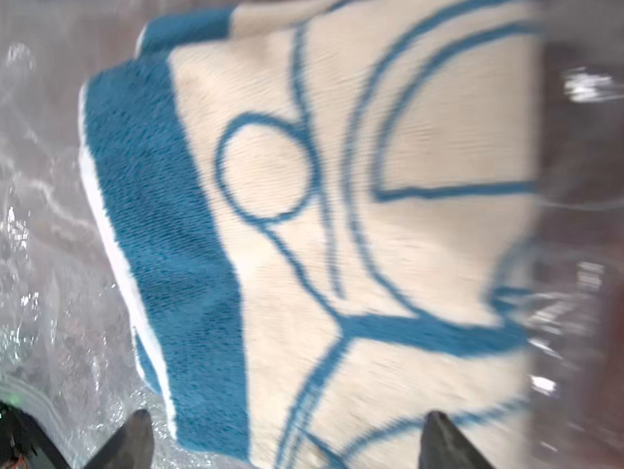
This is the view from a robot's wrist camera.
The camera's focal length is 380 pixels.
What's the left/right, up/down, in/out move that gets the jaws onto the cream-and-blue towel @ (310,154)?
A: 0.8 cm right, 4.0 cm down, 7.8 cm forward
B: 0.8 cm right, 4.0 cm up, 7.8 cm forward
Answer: B
